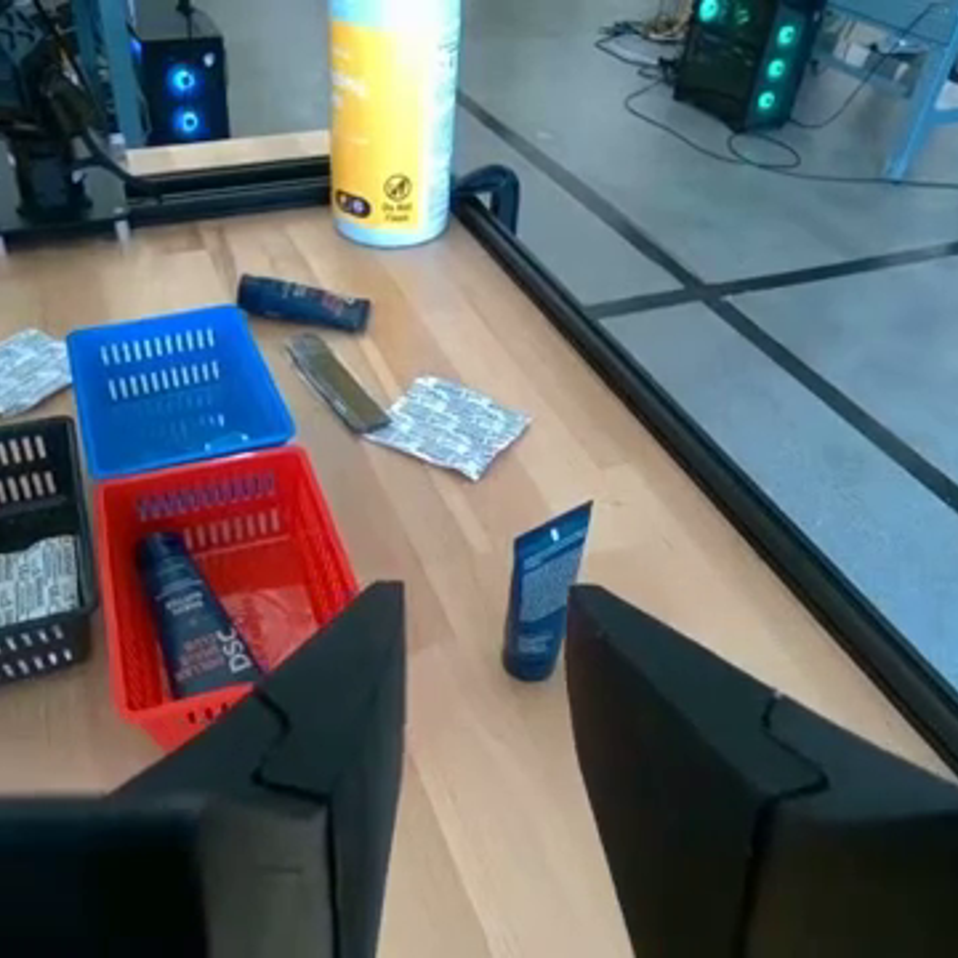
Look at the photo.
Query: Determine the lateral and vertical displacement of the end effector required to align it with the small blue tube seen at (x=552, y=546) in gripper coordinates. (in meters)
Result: Shift 0.050 m to the right and 0.109 m down.
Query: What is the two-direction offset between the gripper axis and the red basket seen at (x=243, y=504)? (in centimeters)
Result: In the tool frame, pointing the fingers straight at the red basket seen at (x=243, y=504) calls for a shift of 10.7 cm to the left and 13.1 cm down.
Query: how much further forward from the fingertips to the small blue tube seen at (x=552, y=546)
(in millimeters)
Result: Around 251 mm forward.
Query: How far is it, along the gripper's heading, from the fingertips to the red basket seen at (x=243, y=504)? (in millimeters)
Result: The red basket seen at (x=243, y=504): 352 mm.
